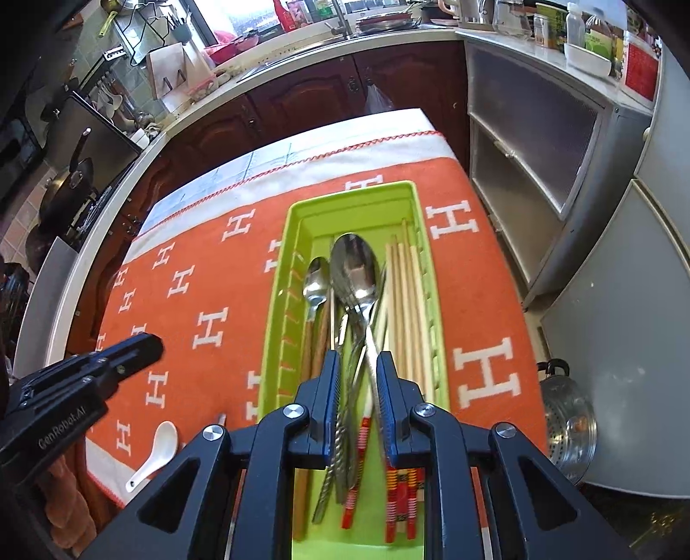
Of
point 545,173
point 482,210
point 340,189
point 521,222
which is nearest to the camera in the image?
point 482,210

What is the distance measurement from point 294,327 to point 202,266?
200 mm

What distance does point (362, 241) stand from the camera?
216mm

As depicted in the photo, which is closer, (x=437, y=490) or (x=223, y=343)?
(x=437, y=490)

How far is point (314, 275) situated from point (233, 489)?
190 millimetres

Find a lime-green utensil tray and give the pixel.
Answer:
(302, 216)

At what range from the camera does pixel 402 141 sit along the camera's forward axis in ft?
1.09

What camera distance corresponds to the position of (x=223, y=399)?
215mm

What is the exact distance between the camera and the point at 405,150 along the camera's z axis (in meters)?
0.32

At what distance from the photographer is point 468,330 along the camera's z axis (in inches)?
7.55

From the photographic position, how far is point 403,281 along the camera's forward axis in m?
0.22

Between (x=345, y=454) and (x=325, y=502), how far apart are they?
0.154ft

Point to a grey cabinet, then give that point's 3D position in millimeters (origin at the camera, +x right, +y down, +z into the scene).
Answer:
(539,164), at (457, -328, 483)

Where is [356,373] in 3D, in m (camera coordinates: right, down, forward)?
(0.000, 0.057, 0.190)

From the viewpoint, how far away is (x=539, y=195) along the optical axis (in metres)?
0.54

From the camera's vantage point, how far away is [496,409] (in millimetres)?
158

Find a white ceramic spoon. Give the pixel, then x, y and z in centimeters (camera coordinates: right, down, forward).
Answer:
(155, 452), at (-22.4, 17.6, 19.1)

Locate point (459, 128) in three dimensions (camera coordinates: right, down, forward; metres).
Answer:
(0.414, -0.672, 0.849)

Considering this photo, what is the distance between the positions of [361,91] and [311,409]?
0.97 metres

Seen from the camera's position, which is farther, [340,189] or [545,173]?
[545,173]

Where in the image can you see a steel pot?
(569, 435)
